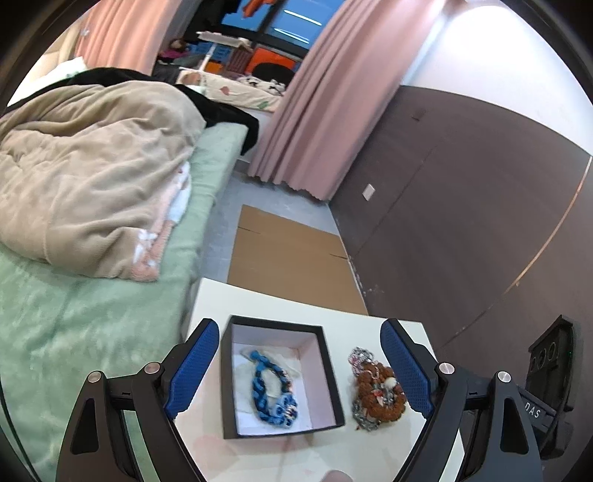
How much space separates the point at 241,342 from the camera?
0.797 ft

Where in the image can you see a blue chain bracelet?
[269,389]

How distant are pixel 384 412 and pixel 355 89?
1651 millimetres

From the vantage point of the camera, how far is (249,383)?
21.3 centimetres

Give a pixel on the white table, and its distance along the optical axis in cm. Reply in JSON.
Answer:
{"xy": [267, 304], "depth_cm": 31.1}

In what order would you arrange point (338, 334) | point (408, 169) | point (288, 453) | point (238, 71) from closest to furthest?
point (288, 453) → point (338, 334) → point (408, 169) → point (238, 71)

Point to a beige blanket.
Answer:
(93, 178)

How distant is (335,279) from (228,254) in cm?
56.0

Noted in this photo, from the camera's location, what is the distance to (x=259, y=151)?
55.37 inches

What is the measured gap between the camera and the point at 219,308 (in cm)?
27.0

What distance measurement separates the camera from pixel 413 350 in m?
0.08

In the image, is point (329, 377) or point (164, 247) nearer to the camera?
point (329, 377)

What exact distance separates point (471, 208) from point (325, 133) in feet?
3.57

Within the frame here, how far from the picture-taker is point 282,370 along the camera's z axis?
231 mm

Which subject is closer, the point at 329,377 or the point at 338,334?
the point at 329,377

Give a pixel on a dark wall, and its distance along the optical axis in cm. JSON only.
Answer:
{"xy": [463, 204], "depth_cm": 71.0}

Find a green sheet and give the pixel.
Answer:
(74, 333)

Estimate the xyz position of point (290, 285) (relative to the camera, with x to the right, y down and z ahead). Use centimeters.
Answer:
(-3.5, 12.2, 100.9)

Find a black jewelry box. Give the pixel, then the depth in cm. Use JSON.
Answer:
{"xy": [227, 374], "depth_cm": 17.6}

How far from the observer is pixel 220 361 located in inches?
8.72

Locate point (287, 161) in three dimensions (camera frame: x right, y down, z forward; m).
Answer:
(-0.078, -0.671, 1.493)

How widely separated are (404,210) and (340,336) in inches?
36.29

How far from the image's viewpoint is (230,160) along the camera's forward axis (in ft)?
2.15
